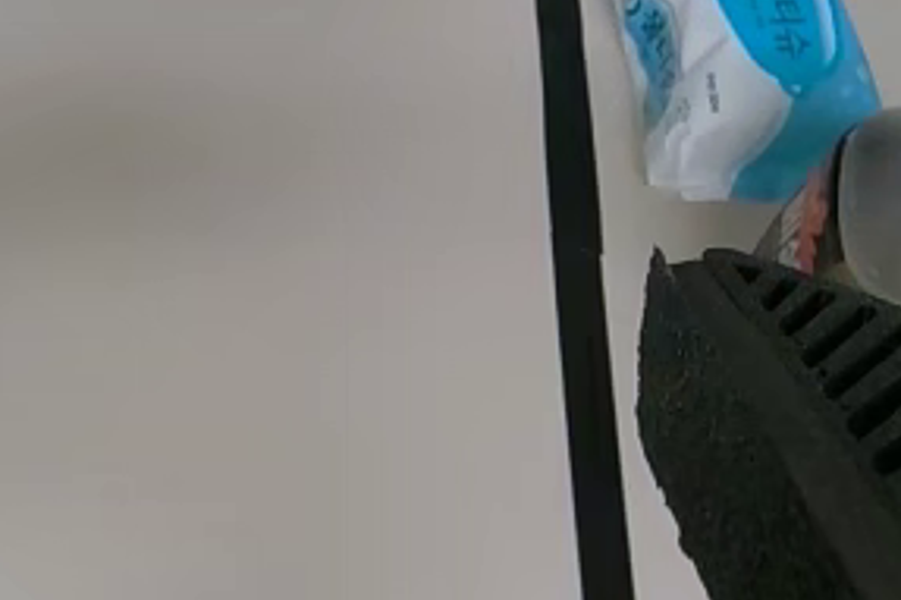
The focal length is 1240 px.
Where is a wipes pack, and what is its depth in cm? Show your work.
Location: (748, 61)
Opposite edges: (629, 65), (847, 16)
Span in the image = sqrt((847 - 629)^2 + (65 - 16)^2) = 223 px
Physical span ≈ 8.2 cm
Distance from the camera = focal length * physical span / span in the image = 1240 * 8.2 / 223 = 45.6 cm
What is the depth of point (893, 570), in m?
0.072
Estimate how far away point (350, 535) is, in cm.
42.4
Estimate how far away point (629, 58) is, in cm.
50.7
